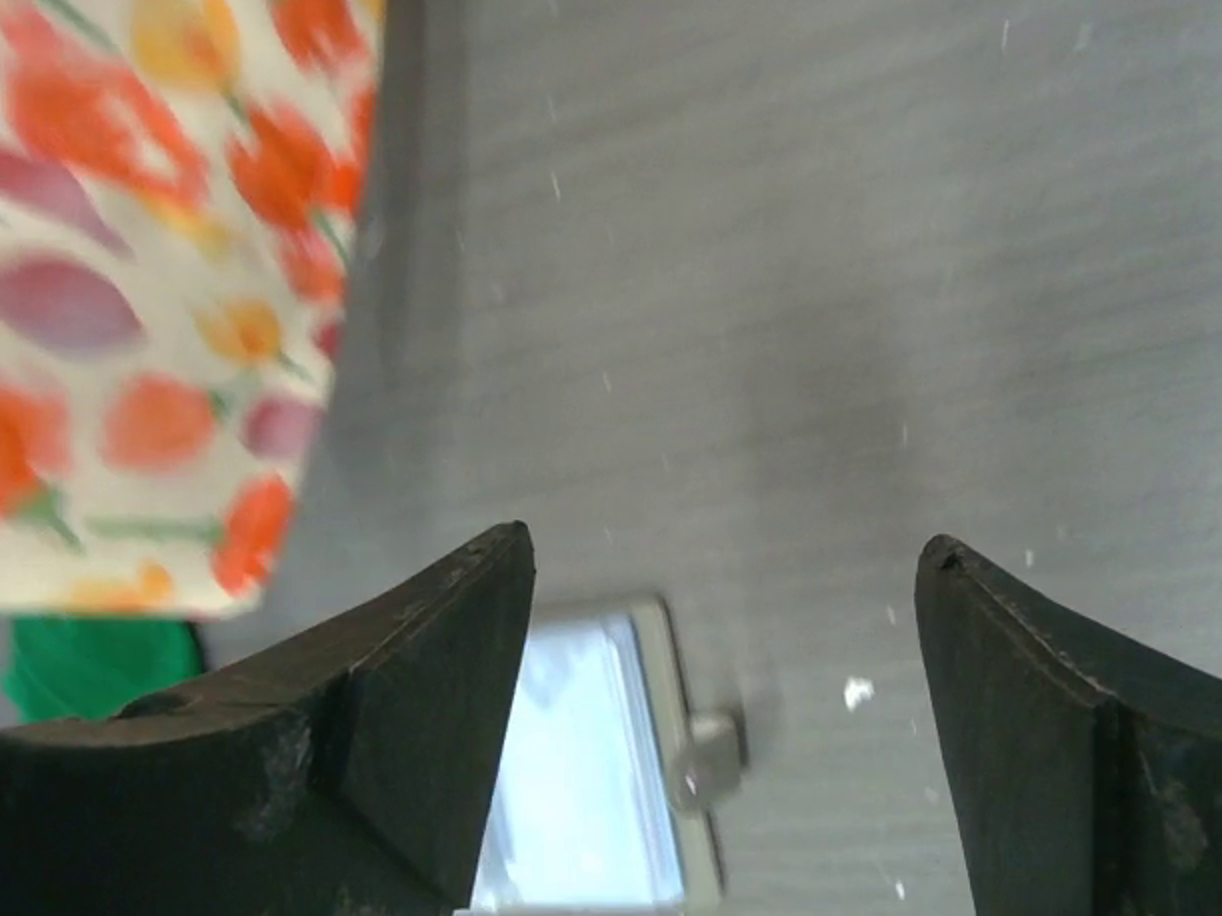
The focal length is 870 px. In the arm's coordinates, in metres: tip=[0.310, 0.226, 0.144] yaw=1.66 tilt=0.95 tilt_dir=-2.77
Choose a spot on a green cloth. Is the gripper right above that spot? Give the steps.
Green cloth: at (91, 665)
Going straight down, the gripper lands at: (872, 512)
Gap right in the image ≈ -0.317 m
Gap up in the image ≈ -0.067 m
Image right, in the arm's axes = (cos(yaw), sin(yaw)) = (cos(1.66), sin(1.66)) = (-0.089, 0.996)
Image up, in the arm's axes = (-sin(yaw), cos(yaw)) = (-0.996, -0.089)
Move = gap right × image right + gap up × image up = -0.317 × (-0.089, 0.996) + (-0.067) × (-0.996, -0.089) = (0.095, -0.310) m
Target = tip + move = (0.310, 0.226) + (0.095, -0.310) = (0.405, -0.084) m
Distance to move = √(0.095² + (-0.310)²) = 0.324 m
Lined up (within 0.02 m)? 0.324 ≥ 0.02, so no
